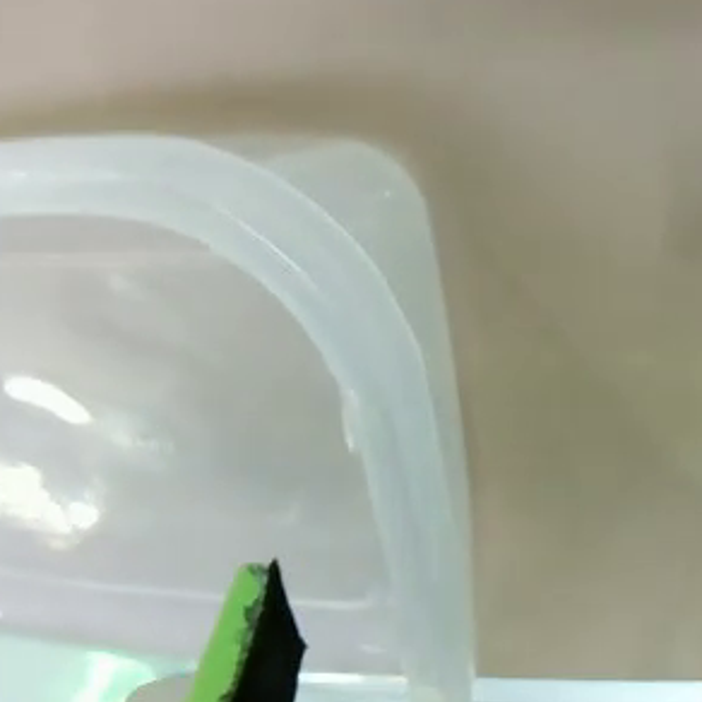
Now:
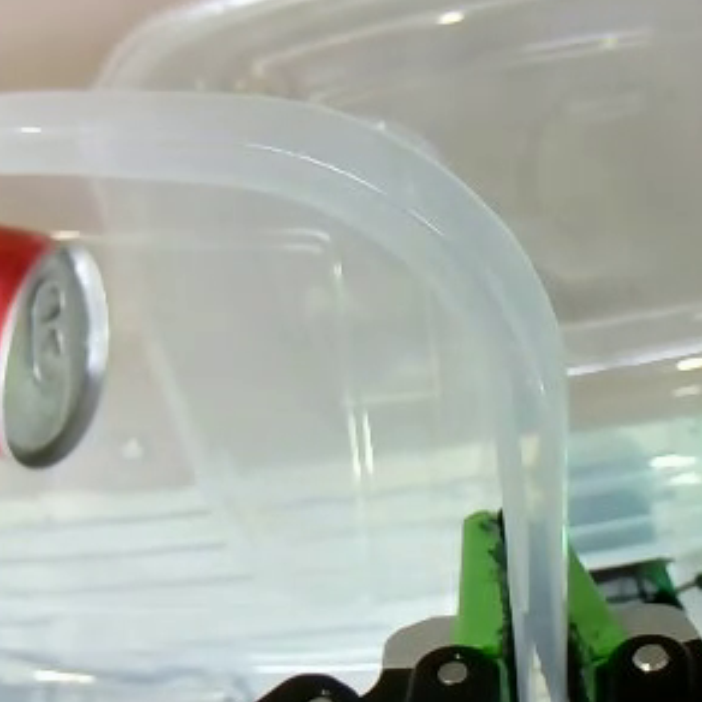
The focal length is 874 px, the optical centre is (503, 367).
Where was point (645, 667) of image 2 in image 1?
on the gripper
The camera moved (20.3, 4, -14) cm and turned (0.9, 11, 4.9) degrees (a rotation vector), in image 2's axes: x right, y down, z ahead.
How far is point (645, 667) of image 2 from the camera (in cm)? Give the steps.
In image 1: it moves with the camera, so can't triangulate
Depth ≈ 10.2 cm
